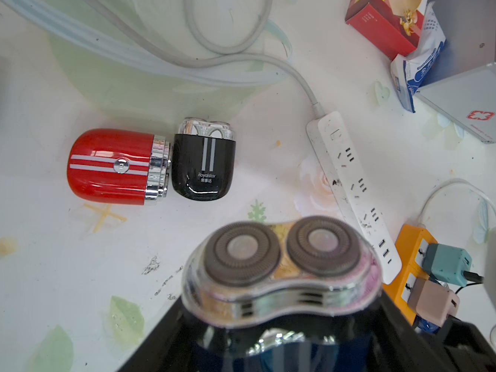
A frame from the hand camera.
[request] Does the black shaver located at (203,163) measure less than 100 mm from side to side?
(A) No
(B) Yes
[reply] B
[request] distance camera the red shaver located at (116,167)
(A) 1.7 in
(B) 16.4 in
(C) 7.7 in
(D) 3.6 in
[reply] C
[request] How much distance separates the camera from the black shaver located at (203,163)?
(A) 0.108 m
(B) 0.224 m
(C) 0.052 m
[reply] B
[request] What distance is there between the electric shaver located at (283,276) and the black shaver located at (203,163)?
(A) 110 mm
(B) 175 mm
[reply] B
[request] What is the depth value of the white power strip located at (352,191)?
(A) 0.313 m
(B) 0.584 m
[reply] A
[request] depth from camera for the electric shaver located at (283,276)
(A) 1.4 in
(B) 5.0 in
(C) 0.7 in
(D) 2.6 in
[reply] D
